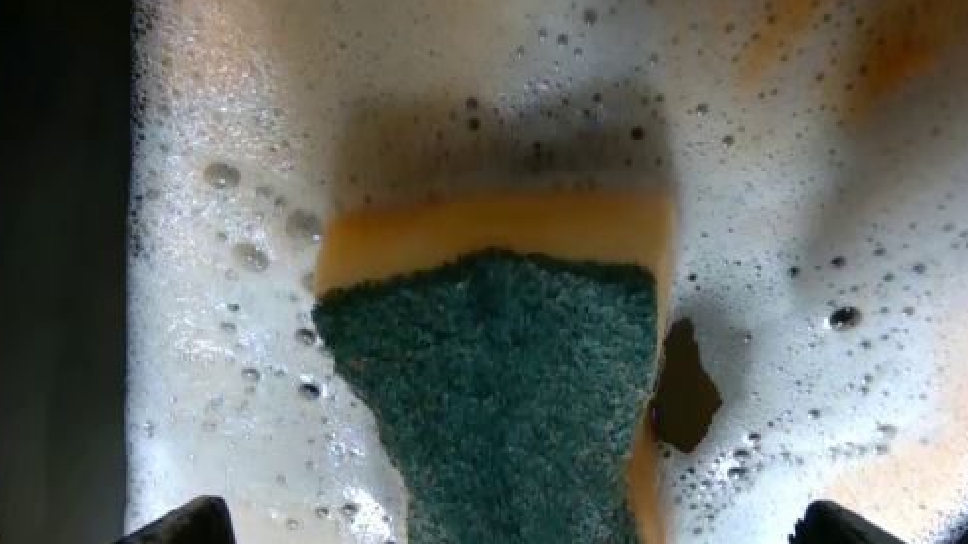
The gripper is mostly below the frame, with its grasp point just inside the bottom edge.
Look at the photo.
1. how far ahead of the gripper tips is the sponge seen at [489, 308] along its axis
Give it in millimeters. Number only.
9
